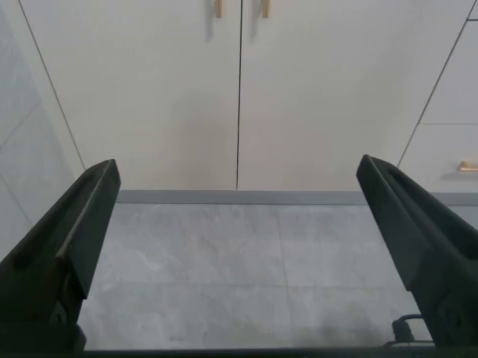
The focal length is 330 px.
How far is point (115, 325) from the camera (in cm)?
78.1
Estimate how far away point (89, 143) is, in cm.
82.5
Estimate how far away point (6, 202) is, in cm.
63.2
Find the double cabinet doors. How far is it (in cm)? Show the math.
Pixel: (196, 89)
Edges: (58, 95), (428, 95)
Size in the image = 428 - 58 = 370 px
Physical size ≈ 81.9 cm
Depth = focal length · physical size / size in the image = 330 · 81.9 / 370 = 73.0 cm
